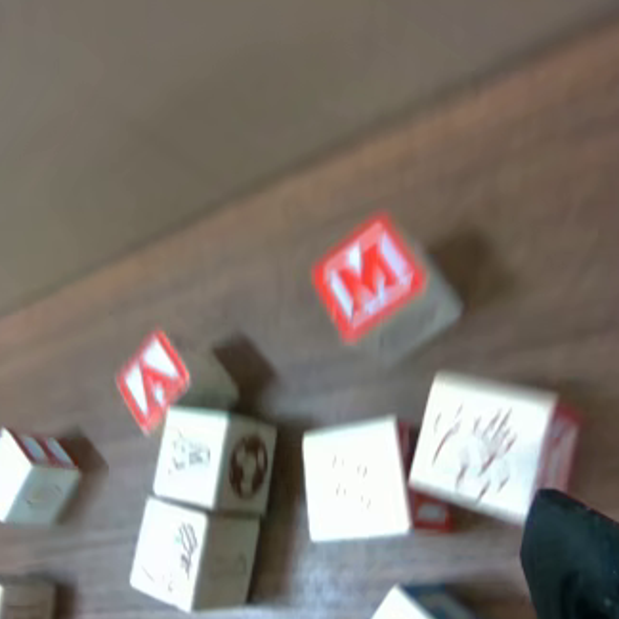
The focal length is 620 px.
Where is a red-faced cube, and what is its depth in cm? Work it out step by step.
Pixel: (386, 293)
Endpoints: (342, 243), (419, 343)
Apparent size = √((419 - 342)² + (343 - 243)²) = 126 px
Real size ≈ 4.0 cm
Depth = focal length × real size / apparent size = 620 × 4.0 / 126 = 19.7 cm
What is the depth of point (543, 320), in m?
0.183
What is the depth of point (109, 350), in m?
0.306
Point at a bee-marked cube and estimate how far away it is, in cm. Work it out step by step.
Pixel: (501, 428)
Endpoints: (420, 431), (569, 466)
Apparent size = √((569 - 420)² + (466 - 431)²) = 153 px
Real size ≈ 3.8 cm
Depth = focal length × real size / apparent size = 620 × 3.8 / 153 = 15.4 cm
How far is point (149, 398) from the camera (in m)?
0.234
